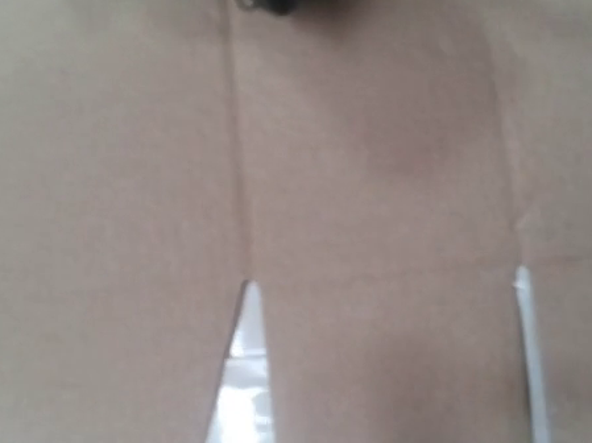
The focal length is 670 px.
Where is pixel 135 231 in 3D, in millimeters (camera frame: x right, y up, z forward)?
(-40, -2, 164)

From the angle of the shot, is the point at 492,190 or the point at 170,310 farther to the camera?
the point at 170,310

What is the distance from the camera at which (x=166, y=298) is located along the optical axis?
0.526 feet

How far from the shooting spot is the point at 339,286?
148 mm

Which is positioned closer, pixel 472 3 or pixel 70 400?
pixel 472 3

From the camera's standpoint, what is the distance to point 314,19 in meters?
0.155

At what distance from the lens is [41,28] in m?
0.179

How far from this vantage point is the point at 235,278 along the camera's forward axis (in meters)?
0.155

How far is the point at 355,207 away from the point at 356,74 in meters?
0.030

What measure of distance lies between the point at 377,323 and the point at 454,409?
0.025m

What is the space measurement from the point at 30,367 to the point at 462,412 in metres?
0.111

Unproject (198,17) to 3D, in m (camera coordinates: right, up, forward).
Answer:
(-0.024, 0.051, 0.164)

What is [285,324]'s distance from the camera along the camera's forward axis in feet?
0.495

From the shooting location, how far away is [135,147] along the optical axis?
0.166m

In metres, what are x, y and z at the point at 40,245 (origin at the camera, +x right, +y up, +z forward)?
(-0.067, -0.006, 0.170)

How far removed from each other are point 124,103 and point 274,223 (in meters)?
0.052

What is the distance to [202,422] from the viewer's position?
15.5 centimetres

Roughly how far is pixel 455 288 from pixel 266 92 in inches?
2.45

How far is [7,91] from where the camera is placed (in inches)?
7.12

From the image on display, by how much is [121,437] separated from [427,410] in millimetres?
76

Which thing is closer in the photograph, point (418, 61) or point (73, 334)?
point (418, 61)
